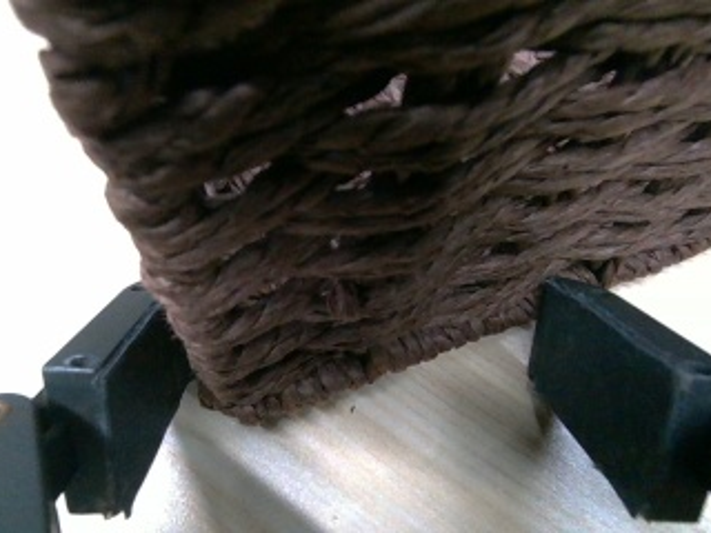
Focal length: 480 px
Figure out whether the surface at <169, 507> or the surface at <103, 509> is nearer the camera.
surface at <103, 509>

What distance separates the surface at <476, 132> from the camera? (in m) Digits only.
0.042

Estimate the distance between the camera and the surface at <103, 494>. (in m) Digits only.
0.060

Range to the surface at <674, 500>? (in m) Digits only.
0.067

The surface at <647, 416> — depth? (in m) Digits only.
0.068

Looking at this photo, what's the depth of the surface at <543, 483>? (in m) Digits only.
0.086

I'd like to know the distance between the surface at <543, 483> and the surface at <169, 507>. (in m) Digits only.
0.066

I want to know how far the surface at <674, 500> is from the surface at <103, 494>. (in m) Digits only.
0.075

